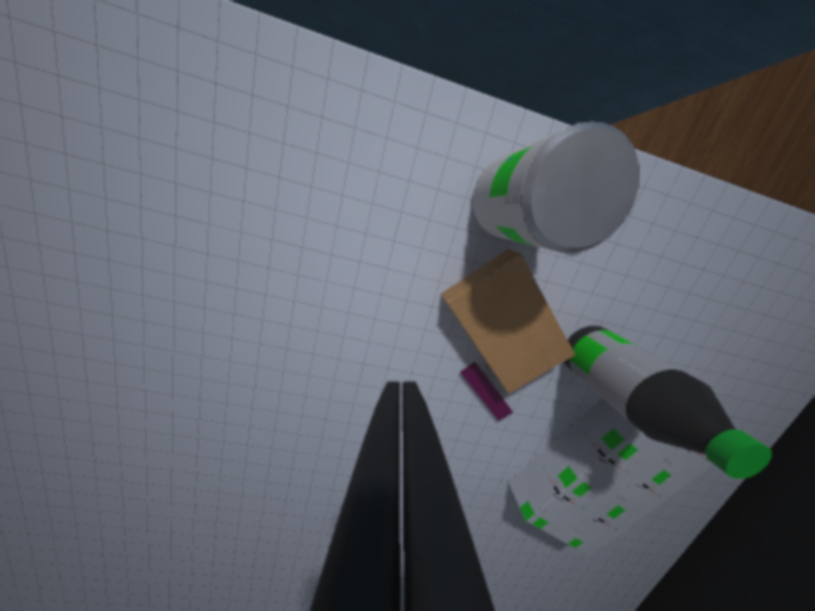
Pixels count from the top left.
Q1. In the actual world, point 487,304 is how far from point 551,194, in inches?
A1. 4.9

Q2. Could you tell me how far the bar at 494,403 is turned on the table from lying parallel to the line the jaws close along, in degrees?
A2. 53

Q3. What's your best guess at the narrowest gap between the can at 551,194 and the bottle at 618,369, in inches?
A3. 5.3

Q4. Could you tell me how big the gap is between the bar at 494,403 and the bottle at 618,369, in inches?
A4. 3.3

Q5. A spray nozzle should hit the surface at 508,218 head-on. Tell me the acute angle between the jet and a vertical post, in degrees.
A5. 90

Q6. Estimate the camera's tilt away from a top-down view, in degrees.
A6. 20

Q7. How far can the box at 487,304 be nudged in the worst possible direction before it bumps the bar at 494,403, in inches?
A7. 0.4

